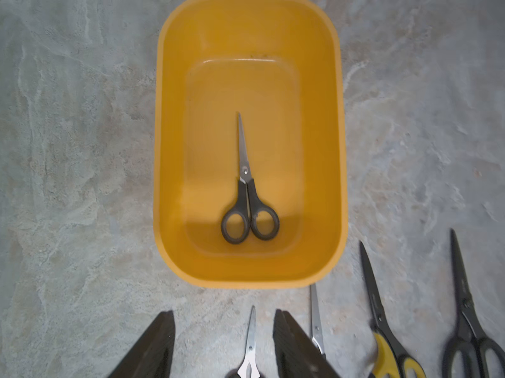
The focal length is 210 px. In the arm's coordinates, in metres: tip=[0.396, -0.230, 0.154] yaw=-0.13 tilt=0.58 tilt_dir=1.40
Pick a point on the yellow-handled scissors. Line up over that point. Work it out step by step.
Yellow-handled scissors: at (395, 361)
Spot straight below the gripper: (224, 262)
Gap right in the picture ≈ 0.179 m
Gap up in the picture ≈ -0.096 m
Picture right, in the arm's axes = (cos(yaw), sin(yaw)) = (cos(-0.13), sin(-0.13)) = (0.992, -0.130)
Picture up, in the arm's axes = (-sin(yaw), cos(yaw)) = (0.130, 0.992)
Move = gap right * picture right + gap up * picture up = 0.179 * (0.992, -0.130) + (-0.096) * (0.130, 0.992) = (0.165, -0.119) m
Target = tip + move = (0.396, -0.230) + (0.165, -0.119) = (0.561, -0.349) m
Distance to move = sqrt(0.165^2 + (-0.119)^2) = 0.203 m
Lined up before moving (within 0.02 m)? 0.203 >= 0.02, so no
